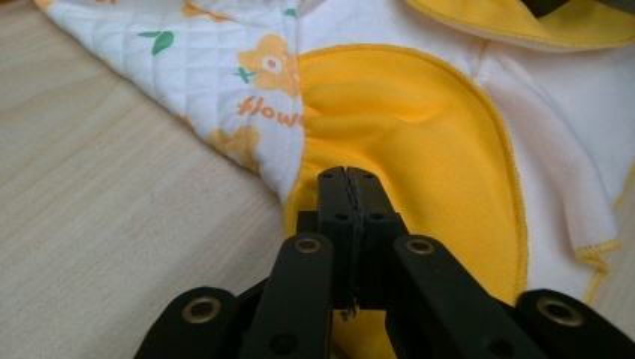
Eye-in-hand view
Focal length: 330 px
Estimate the distance from the camera to point 231,66. Report lengths in inches. No need to be exact. Tell me briefly. 5 inches from the camera.
Can you tell how far point 178,39 is from the camera? Report lengths in inches. No need to be exact. Tell me briefly. 5 inches from the camera.
distance camera point 174,69
Report lengths in inches. No need to be exact. Tell me briefly. Approximately 5 inches.
So how far away from us is point 132,54 in this picture? Report lengths in inches. No need to be exact. Tell me briefly. Roughly 5 inches.
Point 107,157 or point 481,50: which one is nearer the camera? Tell me briefly. Looks like point 107,157.
Quick one: depth of point 214,159? Report lengths in inches. No need to be exact. Tell me briefly. It's roughly 5 inches from the lens.
